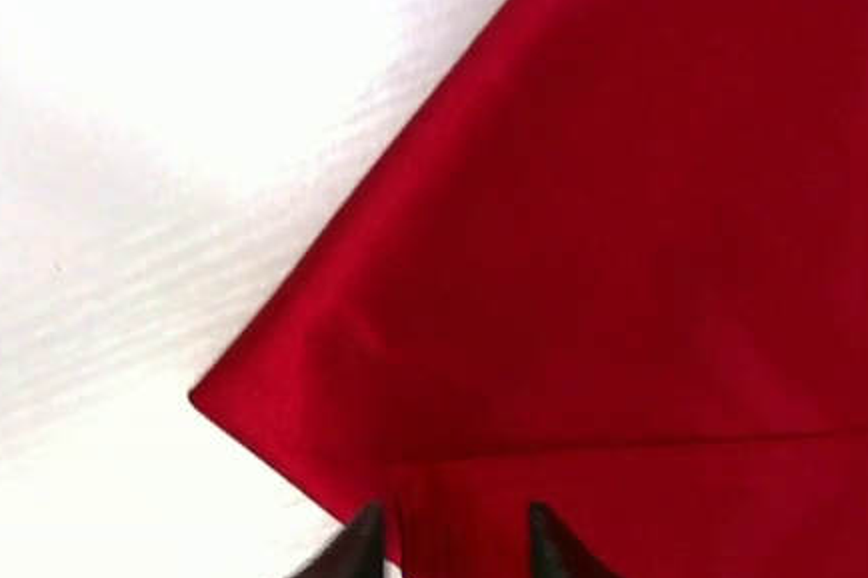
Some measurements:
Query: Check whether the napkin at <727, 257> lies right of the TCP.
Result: yes
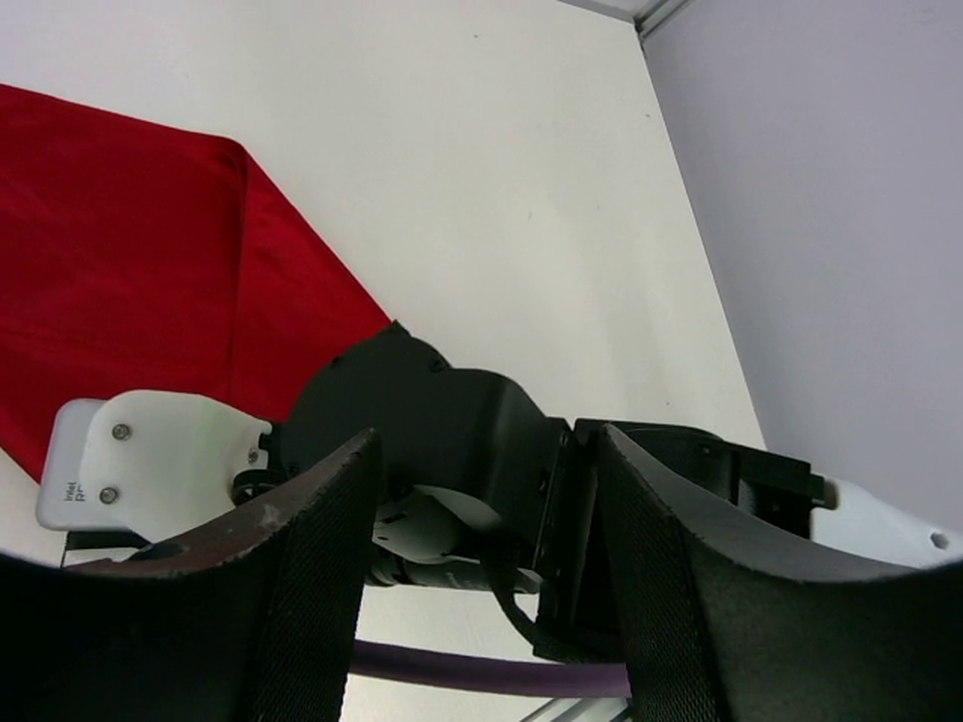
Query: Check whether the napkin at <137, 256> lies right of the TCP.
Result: no
